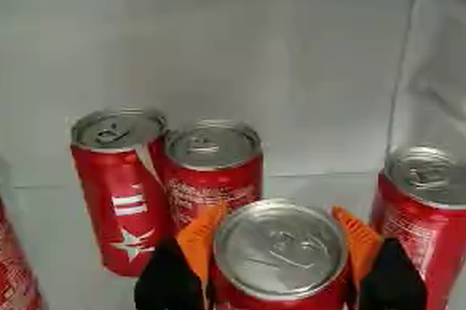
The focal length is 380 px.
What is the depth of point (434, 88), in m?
0.33
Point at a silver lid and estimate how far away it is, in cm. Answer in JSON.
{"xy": [278, 250], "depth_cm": 15.2}
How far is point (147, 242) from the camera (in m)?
0.24
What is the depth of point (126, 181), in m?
0.22
